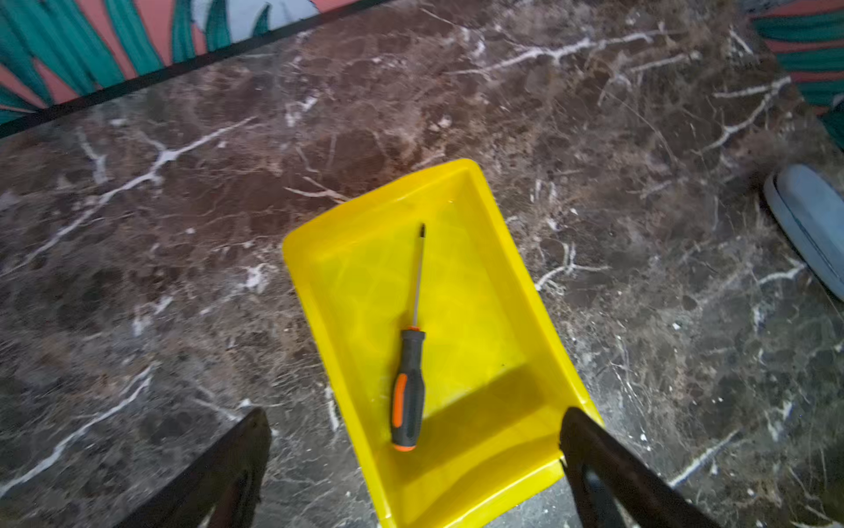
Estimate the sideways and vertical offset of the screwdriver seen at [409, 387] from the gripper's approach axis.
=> 2 millimeters left, 127 millimeters down
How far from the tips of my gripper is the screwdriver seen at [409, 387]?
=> roughly 177 millimeters
